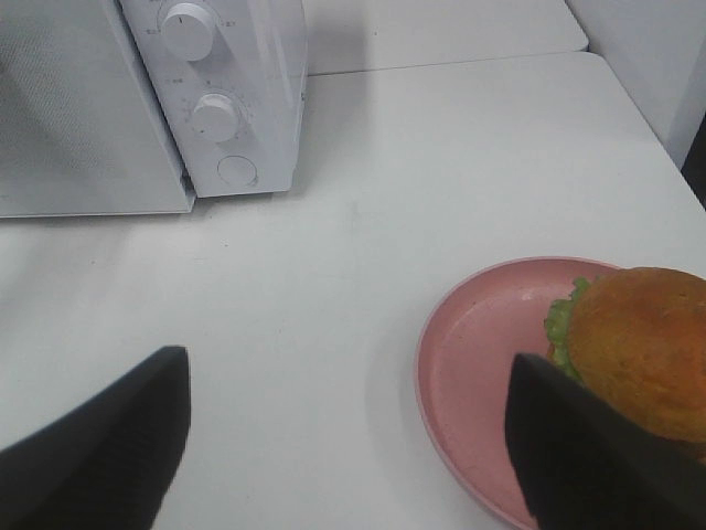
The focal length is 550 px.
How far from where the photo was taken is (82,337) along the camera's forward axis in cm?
45.4

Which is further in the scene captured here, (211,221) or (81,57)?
(211,221)

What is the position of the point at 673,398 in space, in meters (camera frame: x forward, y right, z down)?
(0.295, 0.170, 0.081)

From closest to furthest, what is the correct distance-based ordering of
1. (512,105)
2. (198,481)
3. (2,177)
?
(198,481)
(2,177)
(512,105)

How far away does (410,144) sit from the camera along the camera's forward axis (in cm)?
58.3

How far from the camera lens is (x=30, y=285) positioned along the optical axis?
1.633 ft

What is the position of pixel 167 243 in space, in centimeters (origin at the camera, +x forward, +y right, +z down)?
(51.8, -17.4, -0.2)

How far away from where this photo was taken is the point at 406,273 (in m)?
0.465

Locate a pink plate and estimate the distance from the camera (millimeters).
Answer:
(474, 387), 383 millimeters

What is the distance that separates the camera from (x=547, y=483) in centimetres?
10.2

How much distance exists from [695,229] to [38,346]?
0.552m

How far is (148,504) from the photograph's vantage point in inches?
3.84

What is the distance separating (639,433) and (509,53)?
2.177 feet

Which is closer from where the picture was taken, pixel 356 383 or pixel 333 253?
pixel 356 383

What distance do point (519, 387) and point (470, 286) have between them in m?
0.308

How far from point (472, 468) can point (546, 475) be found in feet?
0.868

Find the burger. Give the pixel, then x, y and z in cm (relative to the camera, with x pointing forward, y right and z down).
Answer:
[645, 343], at (30.5, 16.0, 5.4)

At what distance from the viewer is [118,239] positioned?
52.7 centimetres

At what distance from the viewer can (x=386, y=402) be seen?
38.9 cm
